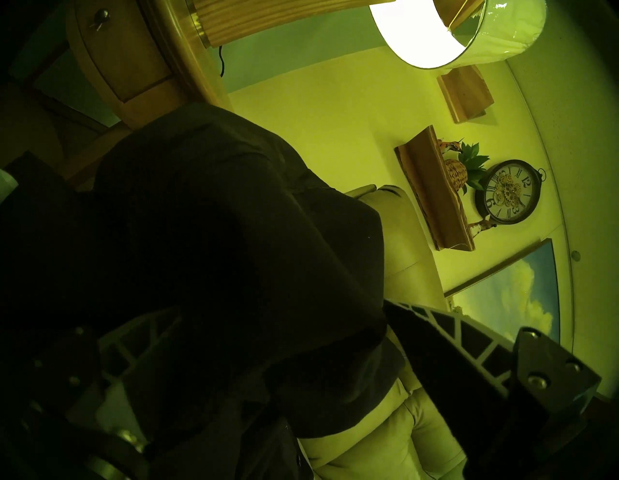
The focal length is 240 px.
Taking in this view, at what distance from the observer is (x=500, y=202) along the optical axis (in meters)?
1.26

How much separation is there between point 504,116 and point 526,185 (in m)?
0.47

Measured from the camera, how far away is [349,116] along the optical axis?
1.22 m

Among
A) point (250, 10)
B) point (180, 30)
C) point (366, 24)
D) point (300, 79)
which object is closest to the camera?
point (180, 30)

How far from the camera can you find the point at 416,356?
0.275ft

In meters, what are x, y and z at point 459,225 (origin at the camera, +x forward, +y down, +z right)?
(1.036, -0.062, 0.702)

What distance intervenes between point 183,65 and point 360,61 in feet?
4.42

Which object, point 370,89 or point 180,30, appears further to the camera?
point 370,89

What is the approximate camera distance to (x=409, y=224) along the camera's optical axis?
0.73m

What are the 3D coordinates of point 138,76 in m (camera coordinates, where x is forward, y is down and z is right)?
(0.233, -0.193, -0.201)

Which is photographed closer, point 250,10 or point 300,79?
point 250,10

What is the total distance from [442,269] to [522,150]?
1003mm

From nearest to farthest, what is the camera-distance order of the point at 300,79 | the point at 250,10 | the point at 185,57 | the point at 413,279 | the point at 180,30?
the point at 180,30, the point at 185,57, the point at 250,10, the point at 413,279, the point at 300,79

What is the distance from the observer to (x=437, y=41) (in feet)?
1.90

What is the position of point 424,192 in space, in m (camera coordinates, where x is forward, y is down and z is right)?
(1.204, -0.242, 0.616)

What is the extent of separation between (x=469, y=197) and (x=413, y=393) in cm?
106.3

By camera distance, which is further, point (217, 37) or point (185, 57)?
point (217, 37)

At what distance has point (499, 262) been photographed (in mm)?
1285

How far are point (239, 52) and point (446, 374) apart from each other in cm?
124.2

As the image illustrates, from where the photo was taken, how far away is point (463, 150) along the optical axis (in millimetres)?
1113

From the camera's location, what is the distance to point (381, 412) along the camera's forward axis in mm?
663

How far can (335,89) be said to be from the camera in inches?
47.82

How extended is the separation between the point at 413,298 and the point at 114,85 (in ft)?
2.72
